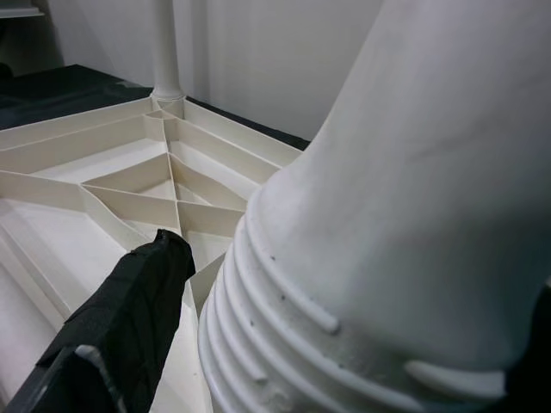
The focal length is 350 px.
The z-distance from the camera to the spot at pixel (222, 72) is 22.3 in.
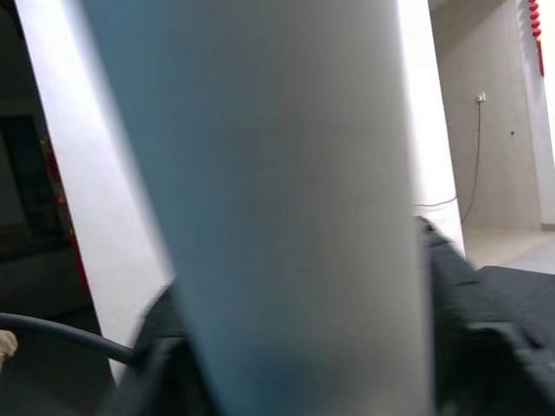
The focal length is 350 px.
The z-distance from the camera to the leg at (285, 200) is 1.7 in.
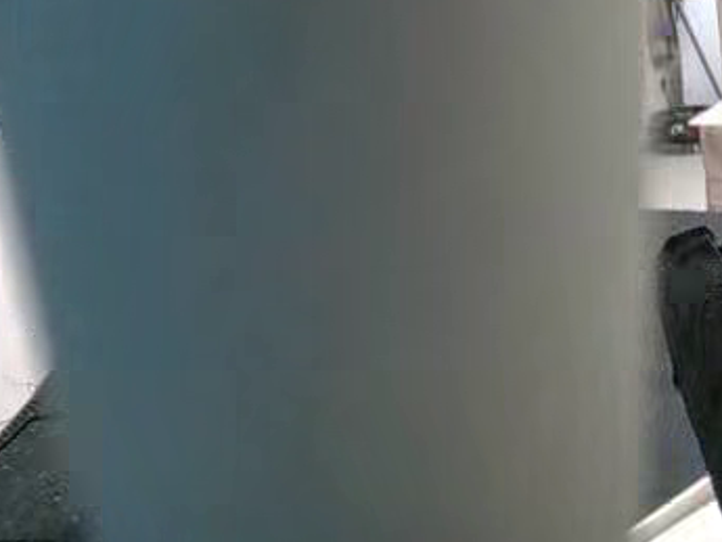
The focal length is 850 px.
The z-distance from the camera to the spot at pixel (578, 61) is 2.3 in.
